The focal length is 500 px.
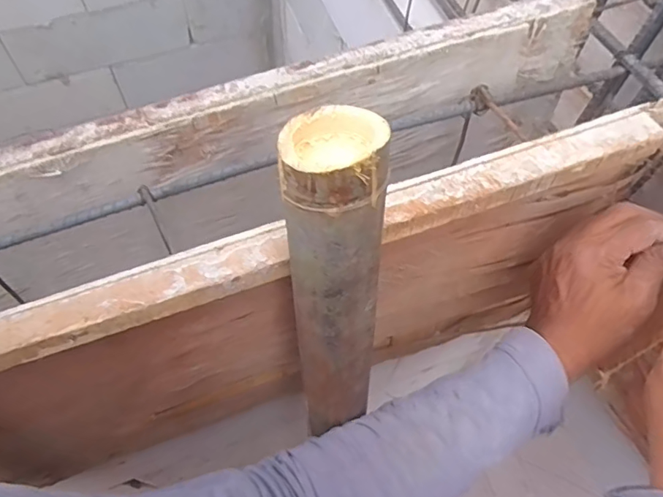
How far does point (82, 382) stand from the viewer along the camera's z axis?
38.4 centimetres

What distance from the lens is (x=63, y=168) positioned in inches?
15.17

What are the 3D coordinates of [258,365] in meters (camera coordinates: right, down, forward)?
(-0.075, 0.118, 0.490)

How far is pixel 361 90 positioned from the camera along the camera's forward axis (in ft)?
1.450

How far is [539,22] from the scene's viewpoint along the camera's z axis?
466 millimetres

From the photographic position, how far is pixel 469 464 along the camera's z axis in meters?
0.379

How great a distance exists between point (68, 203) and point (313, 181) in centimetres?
28.3

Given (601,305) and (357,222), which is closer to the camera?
(357,222)

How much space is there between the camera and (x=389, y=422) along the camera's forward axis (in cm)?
38.0

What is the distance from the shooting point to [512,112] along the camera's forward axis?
540 mm

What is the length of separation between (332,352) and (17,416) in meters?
0.271

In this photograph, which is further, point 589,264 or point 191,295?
point 589,264

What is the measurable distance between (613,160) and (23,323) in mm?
423

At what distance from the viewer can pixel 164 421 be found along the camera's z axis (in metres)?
0.497

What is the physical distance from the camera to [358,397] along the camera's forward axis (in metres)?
0.383

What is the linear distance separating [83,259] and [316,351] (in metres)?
0.265

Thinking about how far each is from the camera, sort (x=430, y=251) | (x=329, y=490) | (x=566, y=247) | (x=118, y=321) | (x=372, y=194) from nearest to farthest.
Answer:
(x=372, y=194) < (x=118, y=321) < (x=329, y=490) < (x=566, y=247) < (x=430, y=251)

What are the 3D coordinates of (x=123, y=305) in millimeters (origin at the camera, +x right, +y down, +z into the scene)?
(-132, 36, 301)

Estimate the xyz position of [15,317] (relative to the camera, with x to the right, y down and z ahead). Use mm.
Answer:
(-200, 44, 296)

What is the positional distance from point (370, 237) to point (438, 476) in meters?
0.217

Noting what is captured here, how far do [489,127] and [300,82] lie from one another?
223 mm

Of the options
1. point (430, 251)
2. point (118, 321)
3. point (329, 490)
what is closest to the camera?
point (118, 321)

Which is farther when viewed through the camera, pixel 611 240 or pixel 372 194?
pixel 611 240
